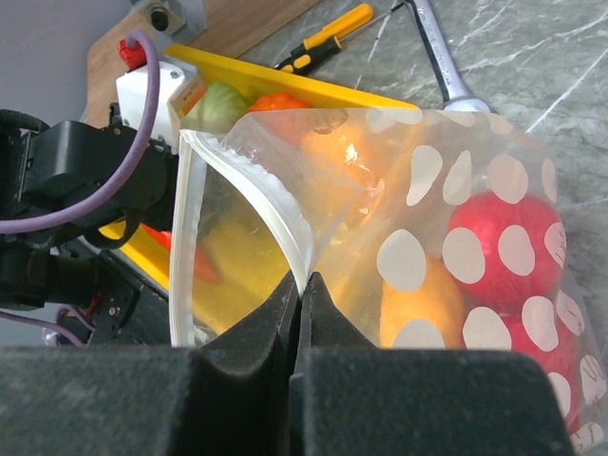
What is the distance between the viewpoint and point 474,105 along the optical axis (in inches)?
13.73

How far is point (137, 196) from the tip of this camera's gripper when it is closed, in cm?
15.8

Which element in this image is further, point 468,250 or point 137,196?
point 137,196

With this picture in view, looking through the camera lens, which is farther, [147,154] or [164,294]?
[164,294]

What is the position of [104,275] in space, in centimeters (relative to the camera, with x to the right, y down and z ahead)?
(-27.0, 6.5, 56.7)

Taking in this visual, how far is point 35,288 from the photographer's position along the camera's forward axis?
49.1 cm

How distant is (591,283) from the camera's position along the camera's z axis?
28.3 cm

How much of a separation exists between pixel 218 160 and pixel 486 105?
0.28 metres

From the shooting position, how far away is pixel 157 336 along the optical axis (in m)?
0.50

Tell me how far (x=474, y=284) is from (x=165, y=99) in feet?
0.86

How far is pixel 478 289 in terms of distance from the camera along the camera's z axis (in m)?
0.22

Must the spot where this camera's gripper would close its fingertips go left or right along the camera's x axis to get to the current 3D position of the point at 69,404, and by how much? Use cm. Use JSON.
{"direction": "left", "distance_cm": 1.8}

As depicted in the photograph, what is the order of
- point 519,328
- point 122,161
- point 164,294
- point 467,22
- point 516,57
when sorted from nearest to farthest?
point 519,328 → point 122,161 → point 516,57 → point 467,22 → point 164,294

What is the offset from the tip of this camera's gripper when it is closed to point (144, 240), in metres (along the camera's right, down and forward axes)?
(-0.193, -0.002, 0.358)

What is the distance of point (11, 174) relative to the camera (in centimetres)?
25.5

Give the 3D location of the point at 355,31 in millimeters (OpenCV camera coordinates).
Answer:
(56, -212, 441)

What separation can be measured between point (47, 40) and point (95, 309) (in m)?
0.47

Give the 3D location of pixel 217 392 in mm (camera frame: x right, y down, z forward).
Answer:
(-9, 17, 42)

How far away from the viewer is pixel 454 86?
0.37m

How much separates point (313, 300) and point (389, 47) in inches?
14.92

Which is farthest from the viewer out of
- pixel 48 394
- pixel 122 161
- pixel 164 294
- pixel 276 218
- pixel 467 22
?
pixel 164 294

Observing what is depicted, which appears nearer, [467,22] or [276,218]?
[276,218]

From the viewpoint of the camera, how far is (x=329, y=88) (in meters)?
0.37

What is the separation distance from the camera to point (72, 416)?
3.1 cm

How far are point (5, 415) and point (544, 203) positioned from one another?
0.29 meters

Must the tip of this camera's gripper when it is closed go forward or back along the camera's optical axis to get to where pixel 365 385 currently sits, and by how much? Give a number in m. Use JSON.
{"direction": "back", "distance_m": 0.118}
